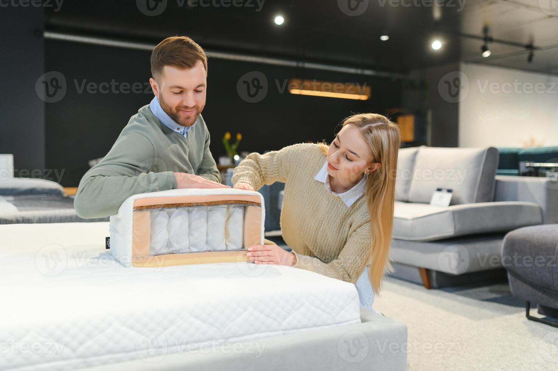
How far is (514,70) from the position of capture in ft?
34.1

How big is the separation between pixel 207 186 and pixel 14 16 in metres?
4.84

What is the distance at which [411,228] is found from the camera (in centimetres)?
330

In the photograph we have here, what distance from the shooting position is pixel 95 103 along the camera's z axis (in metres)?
7.72

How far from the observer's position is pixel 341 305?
1.11 meters

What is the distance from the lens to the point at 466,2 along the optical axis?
237 inches

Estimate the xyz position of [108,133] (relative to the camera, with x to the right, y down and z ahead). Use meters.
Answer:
(-2.96, -0.91, 7.86)

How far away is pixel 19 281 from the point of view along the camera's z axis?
1.03 meters

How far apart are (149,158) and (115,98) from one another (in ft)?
23.7

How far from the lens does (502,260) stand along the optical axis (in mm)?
2652

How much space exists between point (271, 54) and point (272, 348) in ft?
28.8

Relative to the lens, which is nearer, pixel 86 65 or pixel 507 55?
pixel 86 65

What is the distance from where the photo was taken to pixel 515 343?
2.26 metres

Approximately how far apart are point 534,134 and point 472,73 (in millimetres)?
2448

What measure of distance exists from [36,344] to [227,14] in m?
6.29

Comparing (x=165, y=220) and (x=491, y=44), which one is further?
(x=491, y=44)

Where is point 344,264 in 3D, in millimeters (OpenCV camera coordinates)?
(197, 240, 1367)

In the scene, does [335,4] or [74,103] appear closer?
[335,4]

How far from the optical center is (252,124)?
30.7 feet

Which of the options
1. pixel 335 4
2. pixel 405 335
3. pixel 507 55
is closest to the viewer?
pixel 405 335

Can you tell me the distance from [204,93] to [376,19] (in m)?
6.03

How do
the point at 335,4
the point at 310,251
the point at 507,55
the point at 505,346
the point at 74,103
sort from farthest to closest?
the point at 507,55 > the point at 74,103 > the point at 335,4 > the point at 505,346 > the point at 310,251

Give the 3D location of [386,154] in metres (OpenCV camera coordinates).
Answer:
(0.35, -0.10, 1.46)
